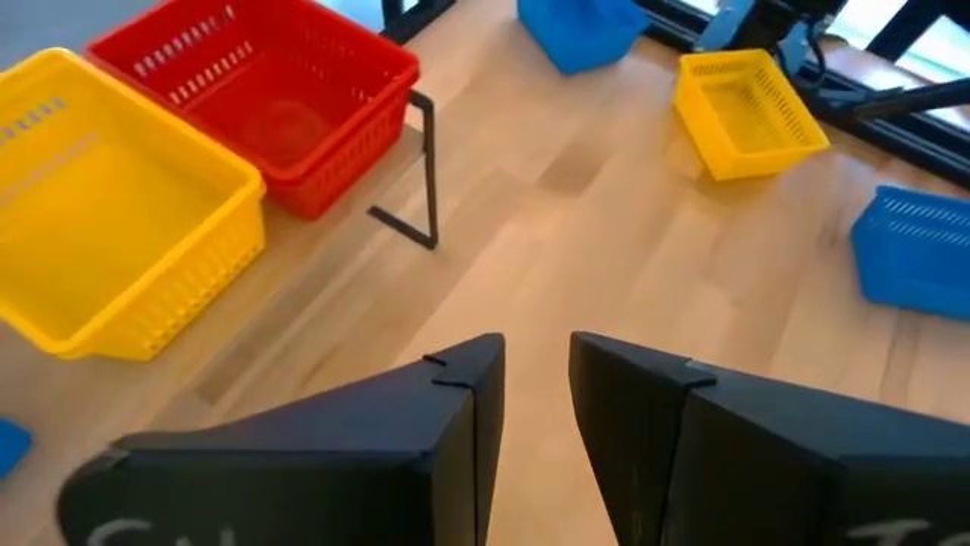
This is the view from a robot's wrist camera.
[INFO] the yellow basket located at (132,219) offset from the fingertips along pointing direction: 7.5 inches.
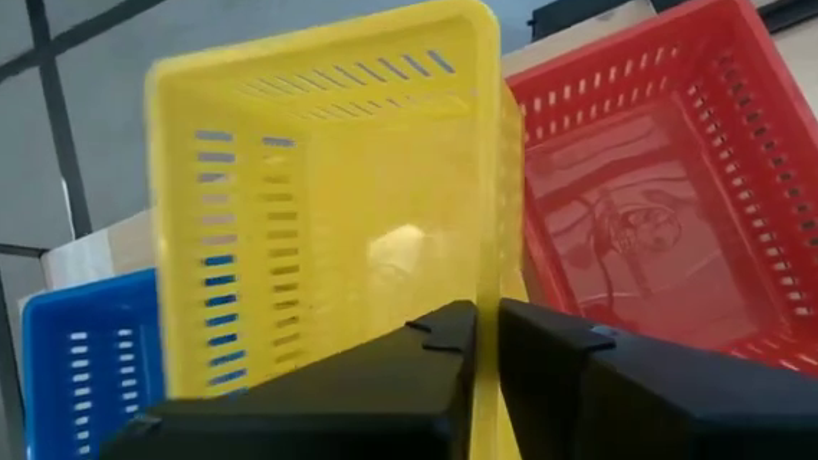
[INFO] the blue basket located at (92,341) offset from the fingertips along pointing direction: 4.8 inches.
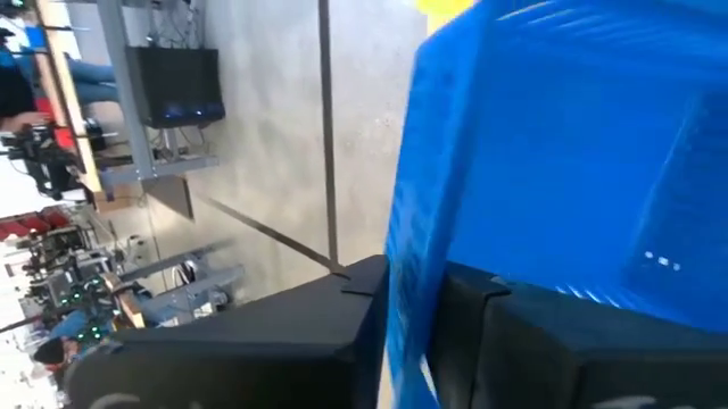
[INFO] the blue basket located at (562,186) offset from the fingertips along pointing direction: 2.3 inches.
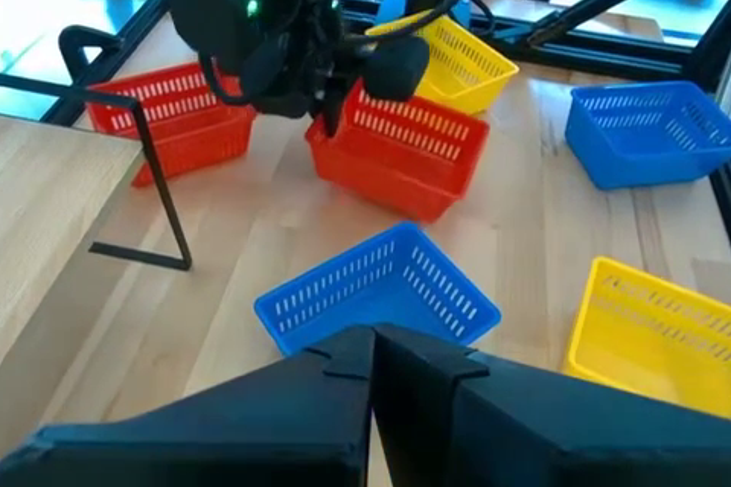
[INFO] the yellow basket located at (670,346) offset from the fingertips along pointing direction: 11.0 inches.
